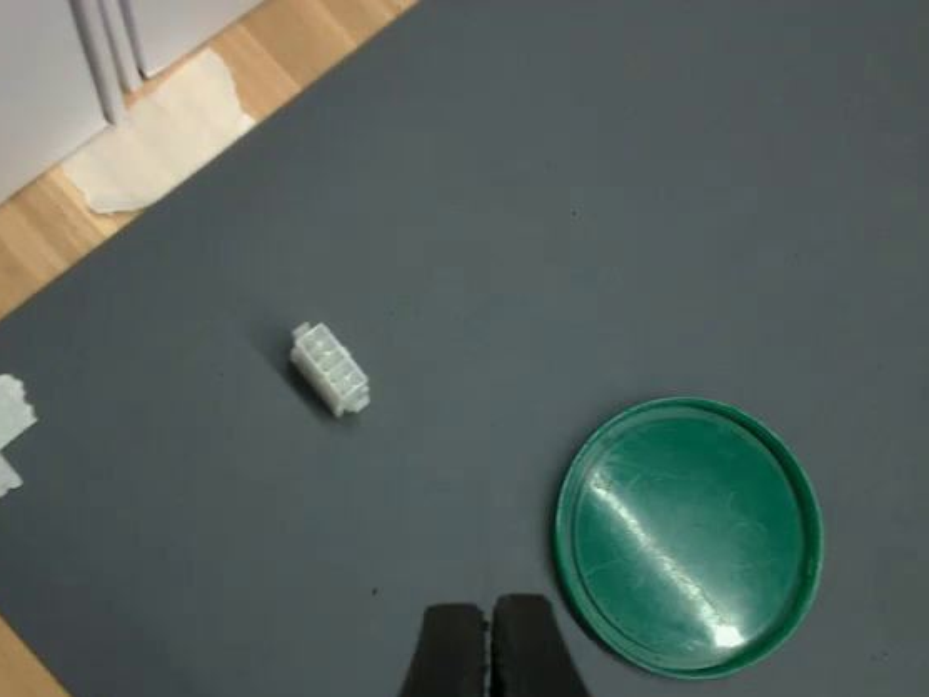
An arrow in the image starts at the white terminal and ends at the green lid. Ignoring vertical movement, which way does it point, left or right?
right
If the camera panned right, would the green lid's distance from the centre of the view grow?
no
